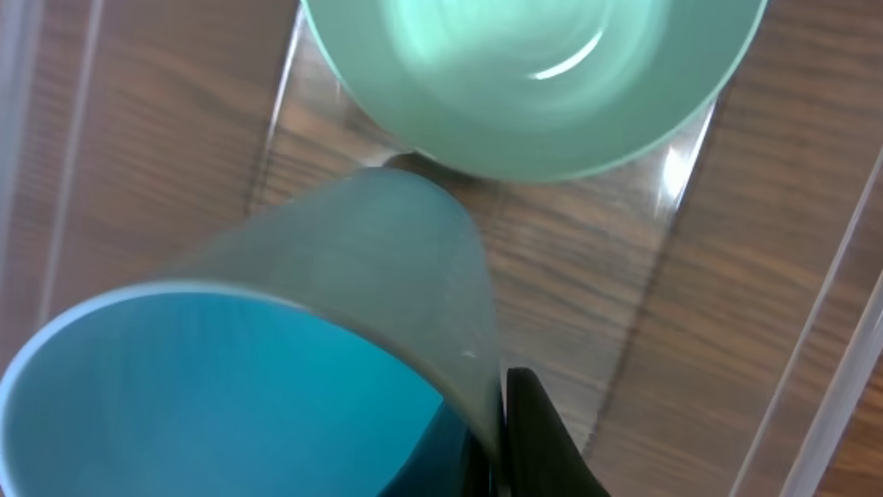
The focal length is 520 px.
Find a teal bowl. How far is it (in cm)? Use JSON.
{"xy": [529, 45], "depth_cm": 17.1}
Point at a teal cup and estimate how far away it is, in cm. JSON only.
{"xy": [278, 372], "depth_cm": 13.2}
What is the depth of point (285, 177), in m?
0.20
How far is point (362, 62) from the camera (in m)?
0.14
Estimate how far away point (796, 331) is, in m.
0.21
